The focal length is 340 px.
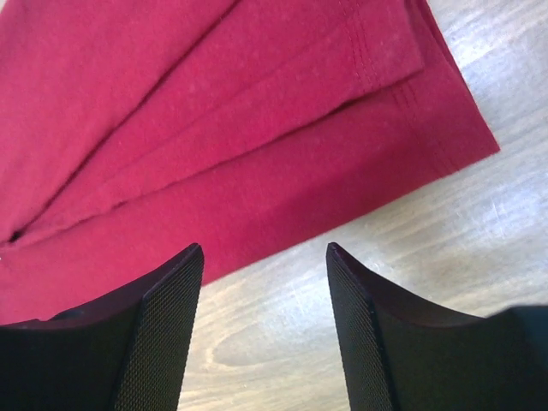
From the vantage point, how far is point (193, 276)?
5.11 inches

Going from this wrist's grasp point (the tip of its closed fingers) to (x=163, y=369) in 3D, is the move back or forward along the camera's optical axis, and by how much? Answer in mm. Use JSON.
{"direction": "back", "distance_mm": 53}

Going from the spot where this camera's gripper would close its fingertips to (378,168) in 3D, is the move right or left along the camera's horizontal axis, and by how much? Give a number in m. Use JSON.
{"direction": "right", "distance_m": 0.056}

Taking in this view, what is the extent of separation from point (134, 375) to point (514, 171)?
0.164 meters

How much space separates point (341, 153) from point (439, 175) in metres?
0.048

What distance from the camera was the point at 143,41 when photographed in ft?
0.655

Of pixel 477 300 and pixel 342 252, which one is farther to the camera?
pixel 477 300

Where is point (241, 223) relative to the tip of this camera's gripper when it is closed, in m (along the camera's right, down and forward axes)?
(-0.015, -0.010, 0.054)

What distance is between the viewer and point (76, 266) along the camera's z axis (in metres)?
0.278

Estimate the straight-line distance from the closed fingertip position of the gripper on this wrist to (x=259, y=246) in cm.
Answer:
5.5

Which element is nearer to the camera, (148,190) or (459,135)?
(459,135)

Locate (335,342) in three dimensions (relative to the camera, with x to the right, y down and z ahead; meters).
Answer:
(0.036, 0.082, 0.204)

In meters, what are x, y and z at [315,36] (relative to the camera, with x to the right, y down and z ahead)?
(0.019, -0.084, 0.164)

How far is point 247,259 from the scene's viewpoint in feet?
0.688

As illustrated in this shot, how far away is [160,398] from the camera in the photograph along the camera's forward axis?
0.094m

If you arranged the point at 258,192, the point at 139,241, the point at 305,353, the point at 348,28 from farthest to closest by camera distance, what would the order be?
the point at 139,241
the point at 305,353
the point at 258,192
the point at 348,28

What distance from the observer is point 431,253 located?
0.169 m

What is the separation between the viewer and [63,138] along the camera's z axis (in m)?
0.247

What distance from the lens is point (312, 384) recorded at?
218mm

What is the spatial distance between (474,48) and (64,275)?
33.0cm

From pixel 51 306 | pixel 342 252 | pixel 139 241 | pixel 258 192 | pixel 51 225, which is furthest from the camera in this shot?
pixel 51 306

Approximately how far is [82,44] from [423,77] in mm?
213

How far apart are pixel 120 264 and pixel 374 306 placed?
0.745 ft

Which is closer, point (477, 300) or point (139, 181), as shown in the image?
point (477, 300)

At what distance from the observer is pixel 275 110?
0.175 meters

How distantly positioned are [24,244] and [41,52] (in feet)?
0.545

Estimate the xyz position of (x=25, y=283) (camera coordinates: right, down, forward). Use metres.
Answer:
(-0.238, 0.073, 0.315)
